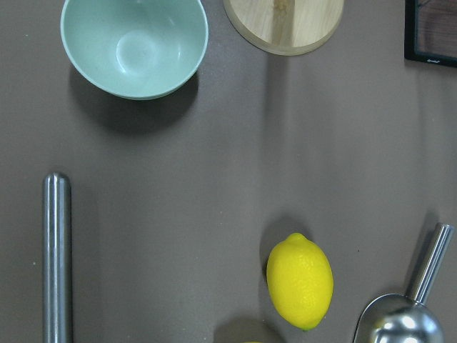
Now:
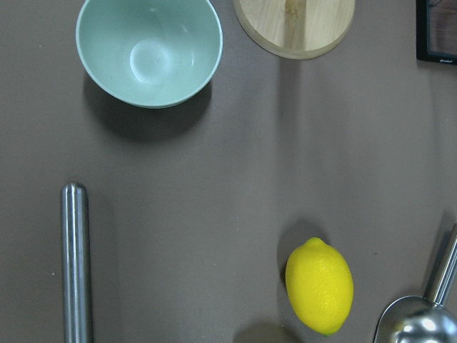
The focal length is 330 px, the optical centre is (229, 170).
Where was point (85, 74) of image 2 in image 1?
[70, 64]
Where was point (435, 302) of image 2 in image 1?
[415, 300]
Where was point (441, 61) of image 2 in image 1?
[429, 61]
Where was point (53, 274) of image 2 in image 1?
[34, 263]
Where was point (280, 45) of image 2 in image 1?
[268, 41]
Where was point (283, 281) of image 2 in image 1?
[264, 276]
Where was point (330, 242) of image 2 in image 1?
[312, 238]
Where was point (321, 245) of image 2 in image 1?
[302, 240]
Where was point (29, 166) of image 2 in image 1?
[13, 155]
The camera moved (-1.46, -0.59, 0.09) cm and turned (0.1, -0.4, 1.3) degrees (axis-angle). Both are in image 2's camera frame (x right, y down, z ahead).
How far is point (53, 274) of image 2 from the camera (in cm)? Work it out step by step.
Match in image 1: (34, 263)
Lens distortion: small
With the camera's turn undone = (34, 263) rotated by (-0.1, 0.4, -1.3) degrees = (39, 268)
Shift in x = 39 - 53 = -14 px
Pixels from centre = 39 - 229 = -190 px
Depth = (focal length * move right - pixels from centre * move ahead) / shift = (330 * (-1.46) - (-190) * 0.09) / (-14) = (-481.8 - (-17.1)) / (-14) = -464.7 / (-14) = 33.2 cm
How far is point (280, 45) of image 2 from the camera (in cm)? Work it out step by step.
Match in image 1: (268, 41)
Lens distortion: small
With the camera's turn undone = (268, 41) rotated by (-0.1, 0.4, -1.3) degrees = (267, 41)
Shift in x = 267 - 280 = -13 px
Pixels from centre = 267 - 229 = 38 px
Depth = (focal length * move right - pixels from centre * move ahead) / shift = (330 * (-1.46) - 38 * 0.09) / (-13) = (-481.8 - 3.42) / (-13) = -485.22 / (-13) = 37.3 cm
